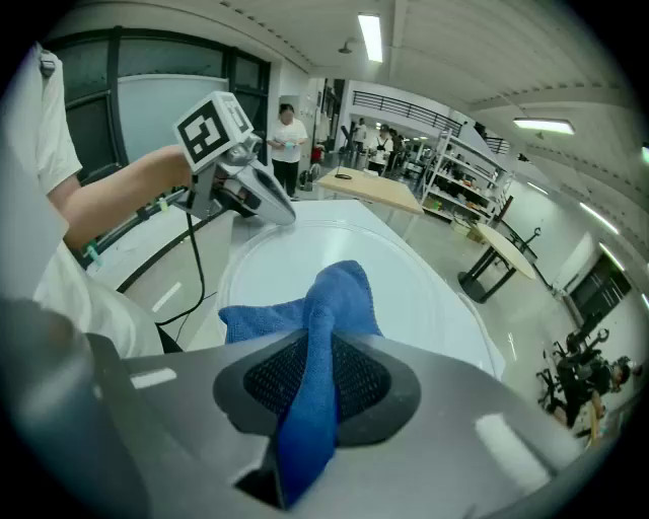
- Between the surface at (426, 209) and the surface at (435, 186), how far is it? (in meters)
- about 0.58 meters
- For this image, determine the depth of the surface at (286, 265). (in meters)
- about 0.19 meters
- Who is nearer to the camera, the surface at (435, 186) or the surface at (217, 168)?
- the surface at (217, 168)
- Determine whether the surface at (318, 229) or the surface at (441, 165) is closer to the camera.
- the surface at (318, 229)
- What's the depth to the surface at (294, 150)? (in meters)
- about 2.03 meters
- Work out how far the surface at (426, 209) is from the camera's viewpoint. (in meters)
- about 3.07 meters
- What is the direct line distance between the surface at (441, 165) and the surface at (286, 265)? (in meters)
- about 4.07 meters
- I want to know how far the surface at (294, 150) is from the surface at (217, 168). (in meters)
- about 2.42 meters
